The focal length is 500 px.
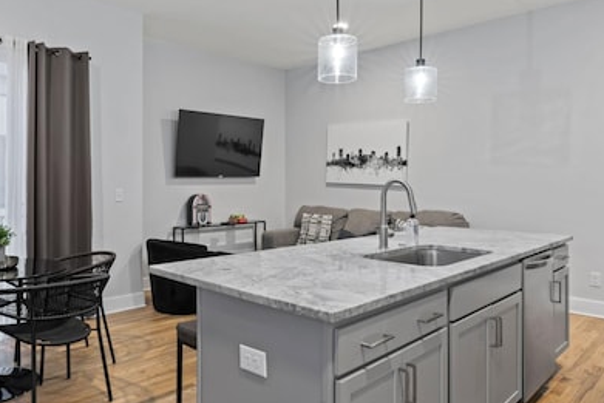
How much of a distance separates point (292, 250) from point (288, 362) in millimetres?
994

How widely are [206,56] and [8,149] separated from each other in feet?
9.56

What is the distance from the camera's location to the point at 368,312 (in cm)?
156

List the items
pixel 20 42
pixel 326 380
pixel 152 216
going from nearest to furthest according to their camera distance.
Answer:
1. pixel 326 380
2. pixel 20 42
3. pixel 152 216

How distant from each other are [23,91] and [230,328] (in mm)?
3109

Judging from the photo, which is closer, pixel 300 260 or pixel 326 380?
pixel 326 380

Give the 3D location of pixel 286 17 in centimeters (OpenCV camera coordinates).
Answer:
(-16, -181, 484)

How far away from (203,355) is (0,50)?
3.16 metres

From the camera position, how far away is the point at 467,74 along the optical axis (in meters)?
5.33

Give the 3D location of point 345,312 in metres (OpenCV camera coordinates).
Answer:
(0.12, 0.31, 1.39)

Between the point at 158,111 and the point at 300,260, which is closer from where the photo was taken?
the point at 300,260

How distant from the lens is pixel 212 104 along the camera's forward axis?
609 centimetres

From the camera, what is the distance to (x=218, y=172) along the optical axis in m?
6.11

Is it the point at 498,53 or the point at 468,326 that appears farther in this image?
the point at 498,53

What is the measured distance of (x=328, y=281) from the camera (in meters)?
1.77

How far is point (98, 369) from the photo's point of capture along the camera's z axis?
3.15m

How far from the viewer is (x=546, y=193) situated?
485 centimetres

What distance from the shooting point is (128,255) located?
4588 mm

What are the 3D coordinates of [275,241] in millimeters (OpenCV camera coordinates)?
(-334, 488, 6093)

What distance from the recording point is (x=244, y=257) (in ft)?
7.42

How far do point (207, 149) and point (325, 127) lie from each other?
5.41 ft

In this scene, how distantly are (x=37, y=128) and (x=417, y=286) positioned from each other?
3.35 m

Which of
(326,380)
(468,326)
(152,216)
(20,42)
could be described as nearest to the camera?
(326,380)
